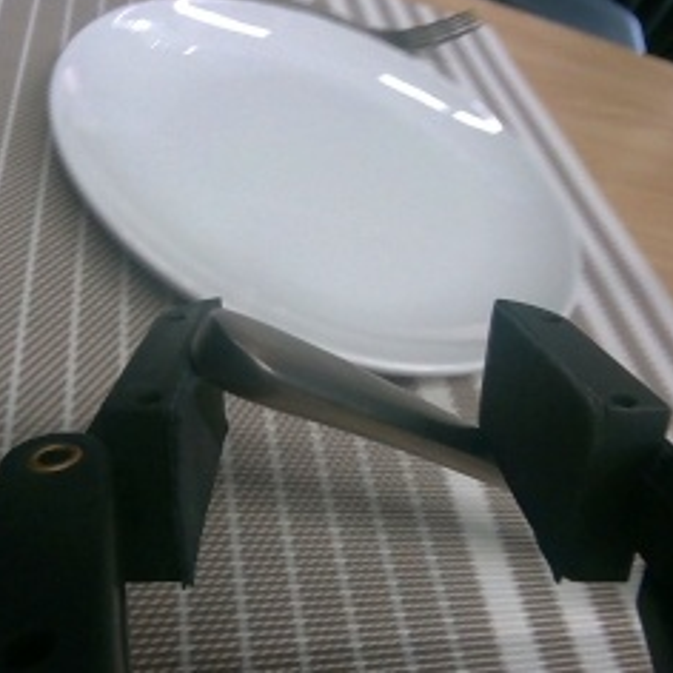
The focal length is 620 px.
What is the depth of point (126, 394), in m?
0.077
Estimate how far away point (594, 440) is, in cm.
7.6
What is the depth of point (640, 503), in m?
0.078
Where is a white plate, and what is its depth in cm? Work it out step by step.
Position in the image: (309, 175)
Edge pixels: (56, 72), (578, 288)
Size in the image = sqrt((578 - 56)**2 + (288 - 72)**2) = 565 px
True size ~ 19.5 cm
Depth = focal length * true size / size in the image = 620 * 19.5 / 565 = 21.4 cm
